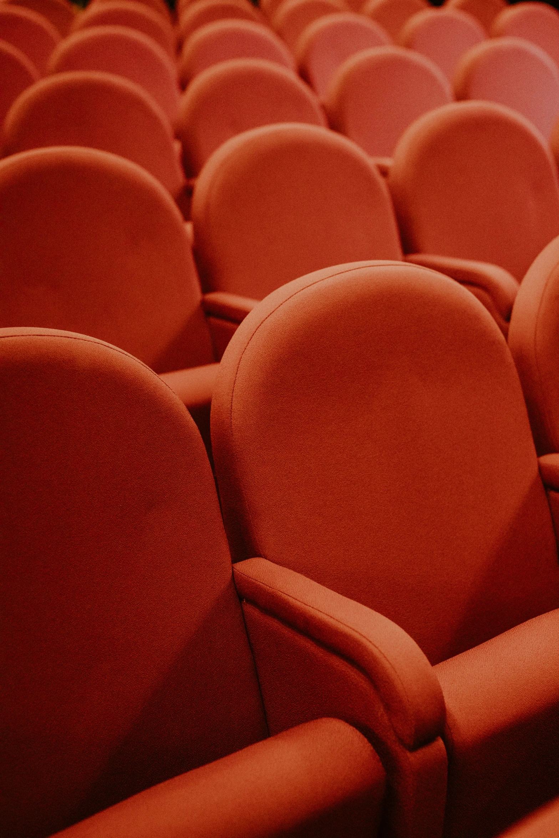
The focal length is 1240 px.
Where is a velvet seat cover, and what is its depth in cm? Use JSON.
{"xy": [287, 209], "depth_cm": 307.4}
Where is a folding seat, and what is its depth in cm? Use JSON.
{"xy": [239, 105], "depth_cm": 391.8}
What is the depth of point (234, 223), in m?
3.036
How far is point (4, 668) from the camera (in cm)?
203.4
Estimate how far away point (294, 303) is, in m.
2.246
